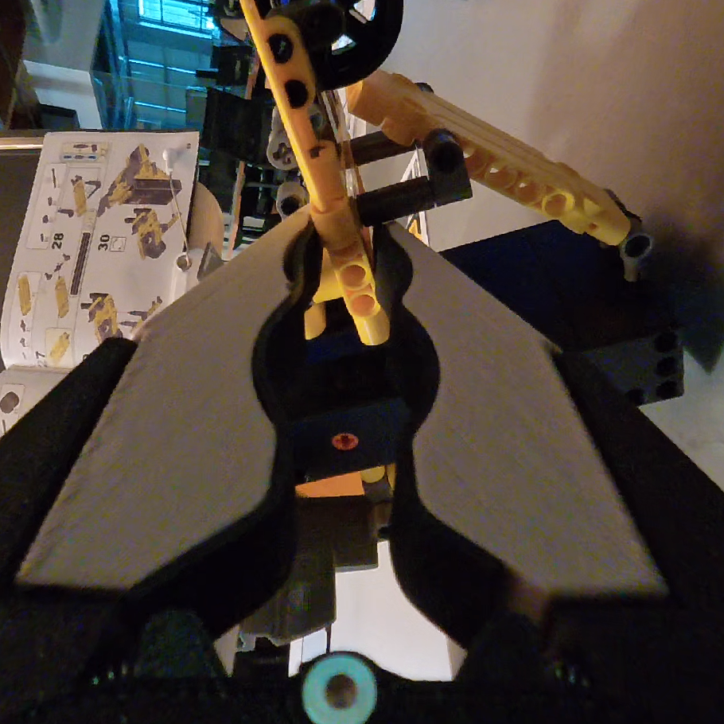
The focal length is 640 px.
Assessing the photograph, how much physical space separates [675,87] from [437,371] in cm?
14.3

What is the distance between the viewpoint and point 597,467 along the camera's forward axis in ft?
0.261

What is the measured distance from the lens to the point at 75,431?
0.082m

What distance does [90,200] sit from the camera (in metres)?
0.462

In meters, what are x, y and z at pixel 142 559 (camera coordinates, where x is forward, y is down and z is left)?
(0.068, 0.020, 0.023)

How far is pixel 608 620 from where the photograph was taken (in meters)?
0.065

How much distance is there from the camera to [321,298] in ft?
0.440

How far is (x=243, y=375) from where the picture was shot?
90 mm

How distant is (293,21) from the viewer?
106mm

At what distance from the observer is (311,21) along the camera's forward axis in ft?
0.365

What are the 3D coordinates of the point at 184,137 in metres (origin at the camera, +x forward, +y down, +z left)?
(0.464, -0.172, 0.134)

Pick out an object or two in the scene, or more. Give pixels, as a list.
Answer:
- brick model [414, 177]
